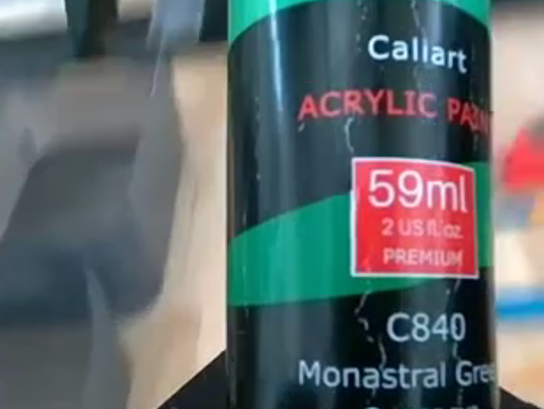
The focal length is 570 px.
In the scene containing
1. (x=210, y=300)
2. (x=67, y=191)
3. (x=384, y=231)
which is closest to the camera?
(x=384, y=231)

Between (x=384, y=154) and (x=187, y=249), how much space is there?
31.7 centimetres

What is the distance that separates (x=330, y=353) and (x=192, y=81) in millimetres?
470

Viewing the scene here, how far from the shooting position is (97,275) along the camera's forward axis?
0.928 ft

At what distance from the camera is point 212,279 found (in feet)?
1.12

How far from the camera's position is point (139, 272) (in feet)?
1.04

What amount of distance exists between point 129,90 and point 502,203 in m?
0.27

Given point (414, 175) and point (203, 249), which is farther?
point (203, 249)

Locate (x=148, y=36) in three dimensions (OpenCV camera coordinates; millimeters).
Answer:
(-112, -152, 531)

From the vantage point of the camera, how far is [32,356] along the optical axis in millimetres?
317

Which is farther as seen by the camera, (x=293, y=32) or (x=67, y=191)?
(x=67, y=191)

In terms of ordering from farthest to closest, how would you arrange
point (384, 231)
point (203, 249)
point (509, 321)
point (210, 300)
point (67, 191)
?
point (67, 191)
point (203, 249)
point (210, 300)
point (509, 321)
point (384, 231)

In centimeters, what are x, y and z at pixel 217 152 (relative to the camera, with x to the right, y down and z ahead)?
(-4.0, -3.8, 42.8)

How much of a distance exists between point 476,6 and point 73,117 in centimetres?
42.7

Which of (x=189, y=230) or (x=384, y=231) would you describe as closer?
(x=384, y=231)

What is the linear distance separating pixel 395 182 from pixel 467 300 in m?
0.01

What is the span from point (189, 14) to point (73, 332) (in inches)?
13.16

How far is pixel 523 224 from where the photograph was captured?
1.101ft

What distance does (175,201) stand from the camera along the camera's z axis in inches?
15.55

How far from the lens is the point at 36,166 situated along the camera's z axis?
17.58 inches

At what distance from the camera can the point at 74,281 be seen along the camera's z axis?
0.29m

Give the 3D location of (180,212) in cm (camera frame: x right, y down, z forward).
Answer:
(-6.2, 0.6, 38.8)

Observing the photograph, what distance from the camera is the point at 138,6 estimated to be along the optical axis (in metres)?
0.59
